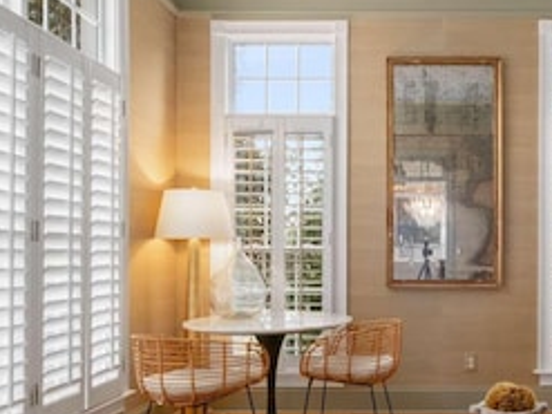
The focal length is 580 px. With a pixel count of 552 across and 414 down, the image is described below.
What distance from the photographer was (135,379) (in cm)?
358

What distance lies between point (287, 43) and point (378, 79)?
0.74 meters

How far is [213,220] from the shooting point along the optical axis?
12.8 feet

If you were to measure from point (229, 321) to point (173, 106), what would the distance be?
176cm

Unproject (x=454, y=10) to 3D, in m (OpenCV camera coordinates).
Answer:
(1.28, -1.41, 4.08)

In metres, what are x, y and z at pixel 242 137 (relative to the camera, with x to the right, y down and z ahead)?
(-0.19, -0.49, 4.50)

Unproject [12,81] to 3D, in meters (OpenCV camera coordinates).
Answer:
(-1.05, -0.52, 2.96)

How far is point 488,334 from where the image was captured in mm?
3878

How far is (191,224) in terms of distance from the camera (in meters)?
3.86

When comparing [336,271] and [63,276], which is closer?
[63,276]

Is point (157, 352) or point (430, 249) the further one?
point (430, 249)

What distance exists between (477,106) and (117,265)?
8.33 ft

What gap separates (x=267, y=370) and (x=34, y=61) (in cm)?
187

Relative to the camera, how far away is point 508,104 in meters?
3.96

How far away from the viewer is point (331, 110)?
433cm

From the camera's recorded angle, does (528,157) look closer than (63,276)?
No

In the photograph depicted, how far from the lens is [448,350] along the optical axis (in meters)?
3.95

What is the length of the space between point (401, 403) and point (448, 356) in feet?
1.56

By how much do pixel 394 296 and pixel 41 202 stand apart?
2210 millimetres

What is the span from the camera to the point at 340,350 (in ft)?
11.5

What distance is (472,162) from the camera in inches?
157
